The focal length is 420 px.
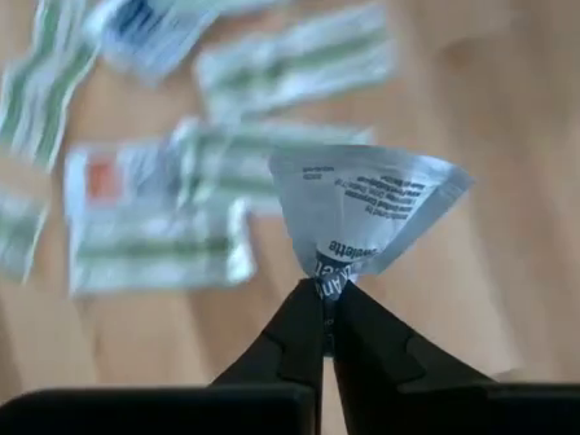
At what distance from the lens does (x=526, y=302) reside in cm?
17.5

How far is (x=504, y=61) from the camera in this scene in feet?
0.598

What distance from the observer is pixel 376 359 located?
0.065 metres

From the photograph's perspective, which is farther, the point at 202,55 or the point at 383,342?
the point at 202,55

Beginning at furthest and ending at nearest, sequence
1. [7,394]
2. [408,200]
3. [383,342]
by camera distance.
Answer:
1. [7,394]
2. [408,200]
3. [383,342]

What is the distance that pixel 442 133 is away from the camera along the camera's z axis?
0.599 ft

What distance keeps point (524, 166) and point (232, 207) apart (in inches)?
5.02

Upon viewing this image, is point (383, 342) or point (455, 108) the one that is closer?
point (383, 342)

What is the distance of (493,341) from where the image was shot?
0.575ft

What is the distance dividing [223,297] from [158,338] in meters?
0.035

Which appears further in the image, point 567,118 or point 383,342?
point 567,118

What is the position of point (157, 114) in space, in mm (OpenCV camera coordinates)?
(-61, -47, 194)

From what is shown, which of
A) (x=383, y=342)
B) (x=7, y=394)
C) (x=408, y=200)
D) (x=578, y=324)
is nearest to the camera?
(x=383, y=342)

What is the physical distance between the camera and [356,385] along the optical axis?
2.95 inches

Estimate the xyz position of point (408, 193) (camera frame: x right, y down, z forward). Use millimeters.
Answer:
(29, -6, 103)

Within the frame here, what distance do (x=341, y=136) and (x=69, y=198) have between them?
129 mm

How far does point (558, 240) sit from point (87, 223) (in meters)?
0.208

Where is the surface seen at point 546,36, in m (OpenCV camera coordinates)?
(0.111, -0.078, 0.181)

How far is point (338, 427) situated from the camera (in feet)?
0.586

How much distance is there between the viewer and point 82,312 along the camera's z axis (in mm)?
192

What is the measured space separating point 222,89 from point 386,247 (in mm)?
122

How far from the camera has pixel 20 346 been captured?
7.62 inches

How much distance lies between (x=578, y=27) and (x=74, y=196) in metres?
0.236
